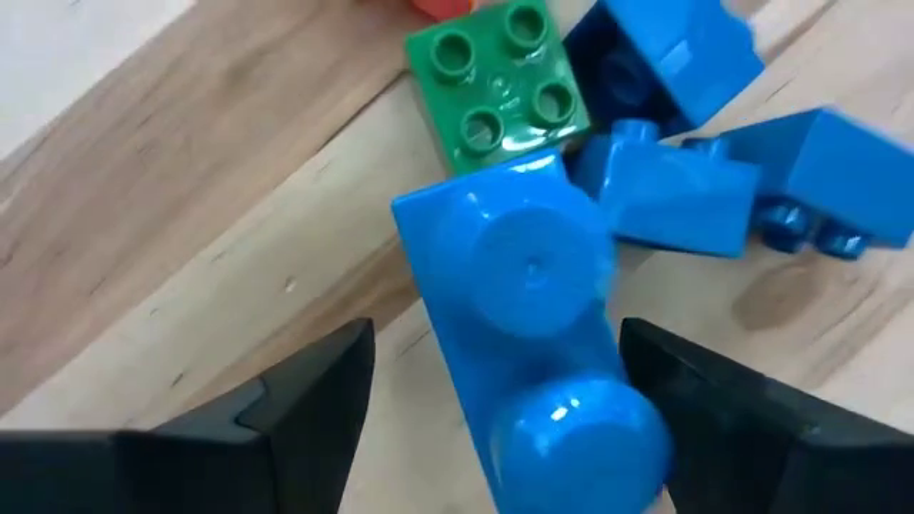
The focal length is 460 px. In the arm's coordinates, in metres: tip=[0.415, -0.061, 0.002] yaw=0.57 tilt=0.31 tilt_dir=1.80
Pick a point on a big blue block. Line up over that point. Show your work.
Big blue block: pixel (521, 321)
Going straight down, the gripper lands at: (502, 341)
Error right in the image ≈ -0.006 m, after correcting for the viewing angle (in raw pixels, the point is right of the landing spot)
Error up in the image ≈ 0.013 m
Image right, in the arm's axes = (cos(yaw), sin(yaw)) = (cos(0.57), sin(0.57)) = (0.842, 0.540)
Image up, in the arm's axes = (-sin(yaw), cos(yaw)) = (-0.540, 0.842)
Move = error right × image right + error up × image up = -0.006 × (0.842, 0.540) + 0.013 × (-0.540, 0.842) = (-0.012, 0.008) m
Target = tip + move = (0.415, -0.061) + (-0.012, 0.008) = (0.403, -0.053) m
Distance to move = √((-0.012)² + 0.008²) = 0.014 m
Already lined up (within 0.02 m)? 0.014 < 0.02, so yes
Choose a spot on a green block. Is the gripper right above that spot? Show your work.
Green block: pixel (496, 77)
Going straight down, the gripper lands at: (502, 341)
Error right in the image ≈ -0.005 m
Error up in the image ≈ 0.055 m
Image right, in the arm's axes = (cos(yaw), sin(yaw)) = (cos(0.57), sin(0.57)) = (0.842, 0.540)
Image up, in the arm's axes = (-sin(yaw), cos(yaw)) = (-0.540, 0.842)
Move = error right × image right + error up × image up = -0.005 × (0.842, 0.540) + 0.055 × (-0.540, 0.842) = (-0.034, 0.044) m
Target = tip + move = (0.415, -0.061) + (-0.034, 0.044) = (0.381, -0.017) m
Distance to move = √((-0.034)² + 0.044²) = 0.056 m
Lined up (within 0.02 m)? 0.056 ≥ 0.02, so no
